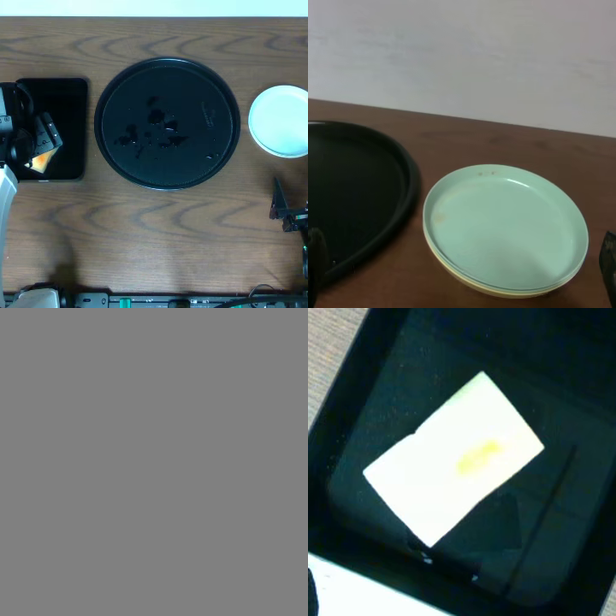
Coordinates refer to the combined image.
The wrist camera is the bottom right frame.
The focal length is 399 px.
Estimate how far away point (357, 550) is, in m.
0.24
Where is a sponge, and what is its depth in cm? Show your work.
Position in the image: (455, 459)
Edges: (393, 511), (515, 408)
Span in the image = √((515 − 393)² + (511 − 408)²) = 160 px
True span ≈ 8.9 cm
Depth = focal length × true span ÷ span in the image = 399 × 8.9 ÷ 160 = 22.2 cm
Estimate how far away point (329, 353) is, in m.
0.26
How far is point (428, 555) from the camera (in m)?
0.25
